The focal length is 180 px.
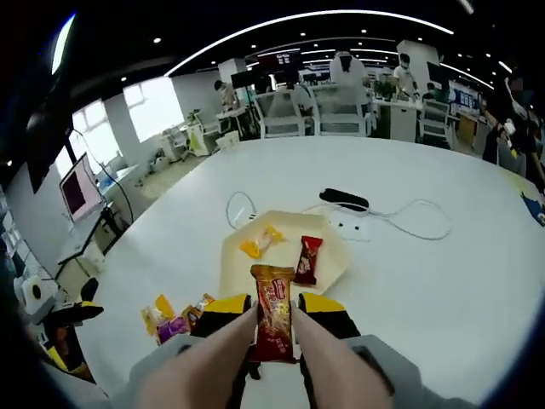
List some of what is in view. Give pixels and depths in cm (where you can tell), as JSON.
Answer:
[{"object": "white cable", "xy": [409, 218]}, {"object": "pale hexagonal tray", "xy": [335, 261], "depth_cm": 26.6}, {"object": "wide white table", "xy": [443, 281]}]

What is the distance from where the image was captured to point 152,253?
1.244 feet

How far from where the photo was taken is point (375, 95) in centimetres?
209.3

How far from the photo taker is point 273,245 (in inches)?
12.83

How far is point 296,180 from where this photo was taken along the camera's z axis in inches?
19.91

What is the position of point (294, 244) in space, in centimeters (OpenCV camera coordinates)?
(3.4, 6.2, 31.9)

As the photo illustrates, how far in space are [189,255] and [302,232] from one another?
24.8 cm

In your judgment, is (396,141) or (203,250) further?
(396,141)

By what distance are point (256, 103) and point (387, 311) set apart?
1949 millimetres

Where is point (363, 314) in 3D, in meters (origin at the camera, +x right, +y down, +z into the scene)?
(0.121, 0.144, 0.197)

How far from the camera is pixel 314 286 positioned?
0.811ft

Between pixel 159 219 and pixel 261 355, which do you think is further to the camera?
pixel 159 219

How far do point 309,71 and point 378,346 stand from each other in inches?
273.63

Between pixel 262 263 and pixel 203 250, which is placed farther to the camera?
pixel 203 250

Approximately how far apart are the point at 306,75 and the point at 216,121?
4.146 m

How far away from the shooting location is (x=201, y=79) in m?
4.519

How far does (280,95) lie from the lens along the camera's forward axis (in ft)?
4.870

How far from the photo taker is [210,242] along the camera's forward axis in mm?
375
